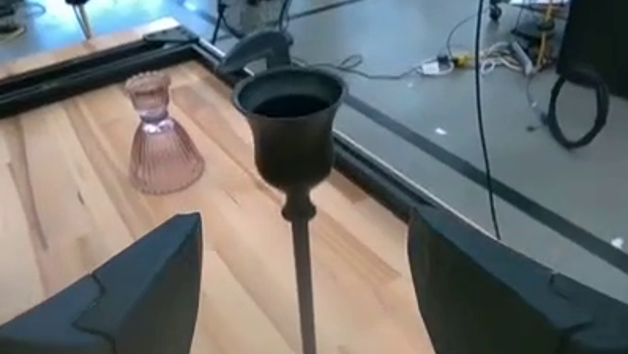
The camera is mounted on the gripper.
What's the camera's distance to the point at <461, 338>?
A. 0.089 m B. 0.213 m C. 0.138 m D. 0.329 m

A

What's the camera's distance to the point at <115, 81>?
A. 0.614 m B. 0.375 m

A

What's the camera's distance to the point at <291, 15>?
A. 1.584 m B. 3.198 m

B

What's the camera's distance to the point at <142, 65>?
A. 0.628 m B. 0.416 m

A

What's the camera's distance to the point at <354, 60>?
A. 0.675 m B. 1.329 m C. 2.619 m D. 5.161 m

C

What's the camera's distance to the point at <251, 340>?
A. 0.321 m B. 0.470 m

A

